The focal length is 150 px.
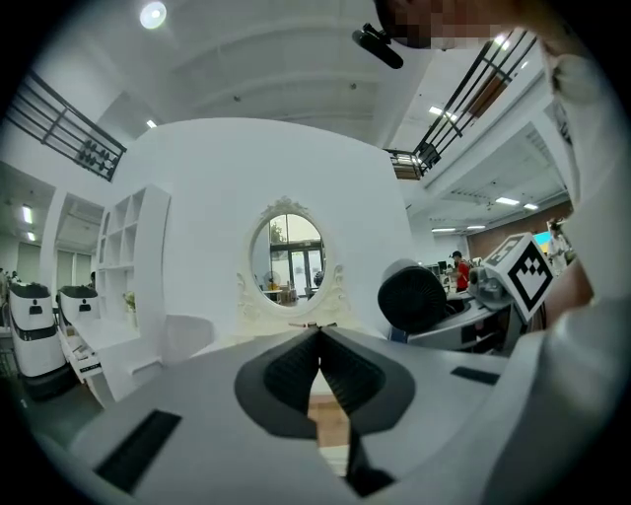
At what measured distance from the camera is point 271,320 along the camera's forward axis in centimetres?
79.5

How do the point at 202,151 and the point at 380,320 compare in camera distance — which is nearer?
the point at 380,320

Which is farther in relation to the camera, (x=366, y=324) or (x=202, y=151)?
(x=202, y=151)

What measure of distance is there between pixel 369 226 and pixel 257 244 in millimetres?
699

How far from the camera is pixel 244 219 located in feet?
2.965

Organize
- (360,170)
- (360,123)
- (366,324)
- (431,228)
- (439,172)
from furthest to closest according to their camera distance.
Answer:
1. (431,228)
2. (360,123)
3. (439,172)
4. (360,170)
5. (366,324)

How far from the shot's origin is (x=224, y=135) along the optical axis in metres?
1.028

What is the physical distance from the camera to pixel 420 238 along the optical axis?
3679mm

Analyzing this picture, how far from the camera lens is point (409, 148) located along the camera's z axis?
348.2cm

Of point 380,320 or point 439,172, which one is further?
point 439,172

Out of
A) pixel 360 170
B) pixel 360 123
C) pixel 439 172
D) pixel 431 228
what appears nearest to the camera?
pixel 360 170

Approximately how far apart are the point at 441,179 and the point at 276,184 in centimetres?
296.6

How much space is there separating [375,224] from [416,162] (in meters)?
3.272

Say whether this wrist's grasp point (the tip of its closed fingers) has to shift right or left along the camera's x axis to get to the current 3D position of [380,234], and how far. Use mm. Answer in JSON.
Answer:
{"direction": "right", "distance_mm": 396}

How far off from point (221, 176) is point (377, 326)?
1.517m

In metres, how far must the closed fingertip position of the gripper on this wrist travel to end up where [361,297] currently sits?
0.794

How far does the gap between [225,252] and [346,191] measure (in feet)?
2.899

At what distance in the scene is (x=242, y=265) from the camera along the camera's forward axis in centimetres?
83.7

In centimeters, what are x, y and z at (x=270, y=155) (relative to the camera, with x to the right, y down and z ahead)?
(-33.4, -72.5, 96.7)

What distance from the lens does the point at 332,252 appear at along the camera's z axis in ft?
2.751

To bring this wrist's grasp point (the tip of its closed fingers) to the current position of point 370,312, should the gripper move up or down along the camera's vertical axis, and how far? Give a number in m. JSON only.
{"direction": "down", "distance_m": 0.298}

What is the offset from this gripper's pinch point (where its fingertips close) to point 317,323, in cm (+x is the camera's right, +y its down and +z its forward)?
(0.4, 33.0, 66.1)

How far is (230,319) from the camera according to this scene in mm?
834

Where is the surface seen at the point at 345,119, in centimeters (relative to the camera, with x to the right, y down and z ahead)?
(80.4, -359.8, 319.6)

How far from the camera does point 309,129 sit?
3.333 feet

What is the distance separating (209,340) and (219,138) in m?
1.660

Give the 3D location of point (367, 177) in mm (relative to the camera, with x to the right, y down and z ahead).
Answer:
(360, -532, 948)
